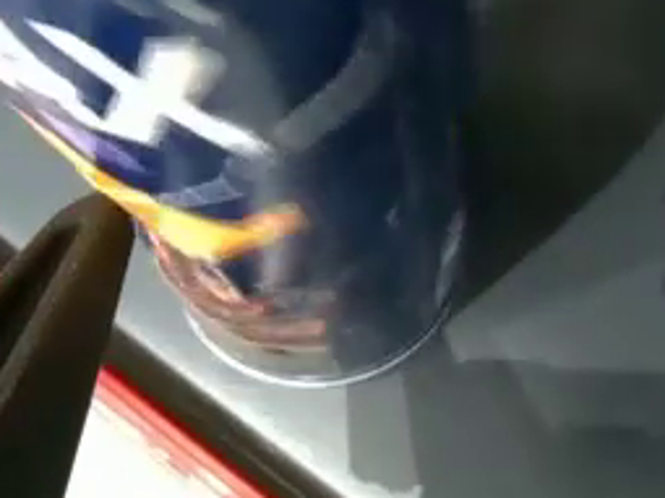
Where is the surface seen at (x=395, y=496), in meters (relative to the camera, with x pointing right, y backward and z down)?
(0.015, -0.199, 0.057)

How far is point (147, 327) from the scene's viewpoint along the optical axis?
222 millimetres

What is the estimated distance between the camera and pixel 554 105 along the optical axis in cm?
21.5

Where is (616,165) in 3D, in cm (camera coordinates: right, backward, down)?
(7.0, -20.8, -2.1)

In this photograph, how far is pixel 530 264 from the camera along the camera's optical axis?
0.677 feet

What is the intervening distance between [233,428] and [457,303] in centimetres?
6.2

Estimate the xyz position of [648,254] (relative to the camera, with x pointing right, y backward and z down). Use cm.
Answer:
(7.5, -20.1, 0.1)

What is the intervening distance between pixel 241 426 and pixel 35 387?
122 millimetres

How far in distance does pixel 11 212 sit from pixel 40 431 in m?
0.16

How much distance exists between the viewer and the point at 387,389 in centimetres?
20.5

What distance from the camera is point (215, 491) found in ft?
0.67

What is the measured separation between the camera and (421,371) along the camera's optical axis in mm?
205

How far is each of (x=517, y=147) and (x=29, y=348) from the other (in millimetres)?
149

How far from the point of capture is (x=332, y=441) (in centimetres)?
20.5

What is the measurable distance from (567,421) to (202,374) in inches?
3.49

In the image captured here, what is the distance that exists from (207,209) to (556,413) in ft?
0.38

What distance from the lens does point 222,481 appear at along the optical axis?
20.5 centimetres

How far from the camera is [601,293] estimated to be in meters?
0.20
